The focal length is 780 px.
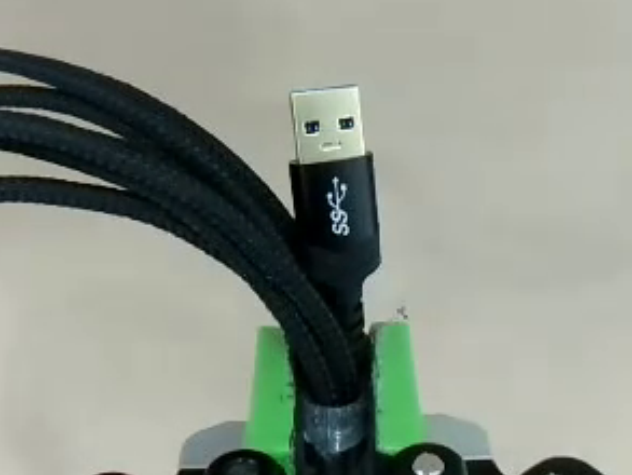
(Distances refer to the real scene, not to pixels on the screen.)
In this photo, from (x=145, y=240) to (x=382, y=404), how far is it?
211 millimetres

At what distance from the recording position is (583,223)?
29.0 cm

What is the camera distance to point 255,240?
0.134 m

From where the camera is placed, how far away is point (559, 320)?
307mm

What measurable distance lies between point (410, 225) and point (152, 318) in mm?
119

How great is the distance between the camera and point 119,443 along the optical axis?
1.192ft

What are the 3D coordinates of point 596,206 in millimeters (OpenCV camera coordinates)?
(107, -11, 287)

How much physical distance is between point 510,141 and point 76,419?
23.9cm

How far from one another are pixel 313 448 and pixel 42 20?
0.221 m

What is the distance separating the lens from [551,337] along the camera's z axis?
310mm

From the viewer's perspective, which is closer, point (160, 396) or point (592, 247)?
point (592, 247)

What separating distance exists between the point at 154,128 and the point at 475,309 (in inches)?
8.06

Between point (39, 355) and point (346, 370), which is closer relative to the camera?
point (346, 370)

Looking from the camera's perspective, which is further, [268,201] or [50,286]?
[50,286]

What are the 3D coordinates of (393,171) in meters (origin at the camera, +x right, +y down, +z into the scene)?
(0.029, -0.025, 0.293)

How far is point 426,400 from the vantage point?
33.0cm

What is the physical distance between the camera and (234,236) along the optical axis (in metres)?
0.134

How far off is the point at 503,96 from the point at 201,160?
0.563 feet

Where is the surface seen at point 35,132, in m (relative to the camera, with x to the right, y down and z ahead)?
(-0.048, -0.017, 0.128)

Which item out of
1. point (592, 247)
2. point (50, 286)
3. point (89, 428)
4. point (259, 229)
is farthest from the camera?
point (89, 428)

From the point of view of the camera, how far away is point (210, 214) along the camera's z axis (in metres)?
0.133

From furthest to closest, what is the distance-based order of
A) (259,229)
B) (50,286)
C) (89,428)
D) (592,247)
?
(89,428) → (50,286) → (592,247) → (259,229)

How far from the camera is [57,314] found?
0.340 meters
